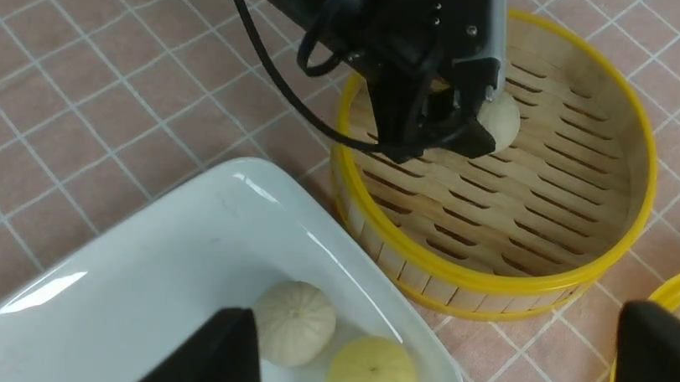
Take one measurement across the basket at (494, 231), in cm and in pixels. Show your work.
Actual size ≈ 22.7 cm
Edges: (386, 274), (629, 88)
Apparent size = √((629 − 386)² + (274 − 88)²) = 306 px
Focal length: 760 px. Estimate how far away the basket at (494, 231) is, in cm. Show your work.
Distance from the camera = focal length × actual size / apparent size = 760 × 22.7 / 306 = 56.4 cm
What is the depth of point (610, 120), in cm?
57.8
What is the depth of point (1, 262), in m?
0.50
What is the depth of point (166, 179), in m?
0.55
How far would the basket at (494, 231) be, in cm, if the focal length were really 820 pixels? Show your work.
Distance from the camera = focal length × actual size / apparent size = 820 × 22.7 / 306 = 60.8 cm
